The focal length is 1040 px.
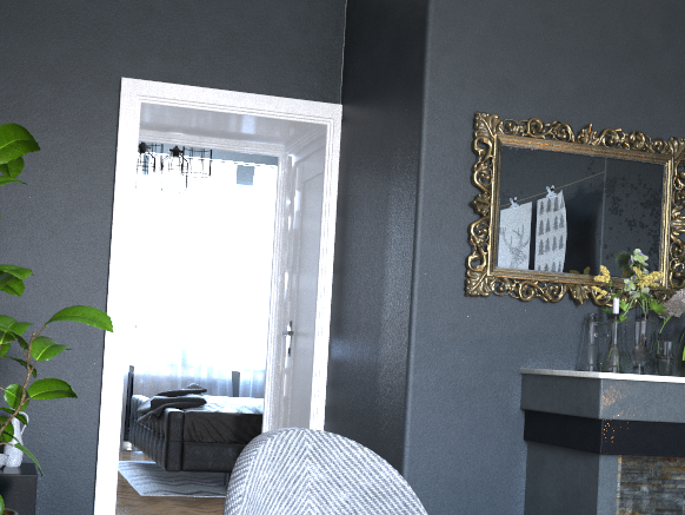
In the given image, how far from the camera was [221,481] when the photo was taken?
7683mm

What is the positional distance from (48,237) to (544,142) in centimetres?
235

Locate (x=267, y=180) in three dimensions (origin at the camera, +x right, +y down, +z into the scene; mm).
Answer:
(-719, -729, 10042)

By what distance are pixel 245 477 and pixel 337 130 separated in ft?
12.0

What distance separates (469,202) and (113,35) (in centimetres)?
200

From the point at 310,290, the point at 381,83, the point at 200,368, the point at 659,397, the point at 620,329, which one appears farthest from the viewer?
the point at 200,368

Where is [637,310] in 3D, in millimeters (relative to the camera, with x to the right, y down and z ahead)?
(1287, 236, 4660)

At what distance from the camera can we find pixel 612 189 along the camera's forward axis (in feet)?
15.2

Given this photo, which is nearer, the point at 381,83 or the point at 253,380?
the point at 381,83

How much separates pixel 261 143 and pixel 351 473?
4.33 meters

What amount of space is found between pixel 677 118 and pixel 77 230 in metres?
2.82

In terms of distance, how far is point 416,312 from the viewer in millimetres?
4331

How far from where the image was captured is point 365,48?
519cm

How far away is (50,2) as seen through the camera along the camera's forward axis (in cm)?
507

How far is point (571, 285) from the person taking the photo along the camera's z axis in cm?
452

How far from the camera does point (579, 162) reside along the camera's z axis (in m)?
4.60

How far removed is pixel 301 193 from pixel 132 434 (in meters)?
3.32

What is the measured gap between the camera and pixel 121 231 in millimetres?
5061

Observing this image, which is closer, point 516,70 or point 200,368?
point 516,70

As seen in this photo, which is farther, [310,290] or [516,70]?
[310,290]

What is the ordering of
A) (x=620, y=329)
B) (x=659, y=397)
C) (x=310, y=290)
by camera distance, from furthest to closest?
(x=310, y=290) > (x=620, y=329) > (x=659, y=397)

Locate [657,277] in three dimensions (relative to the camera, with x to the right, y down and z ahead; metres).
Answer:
(1.34, 0.09, 4.54)

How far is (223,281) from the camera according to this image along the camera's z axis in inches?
386
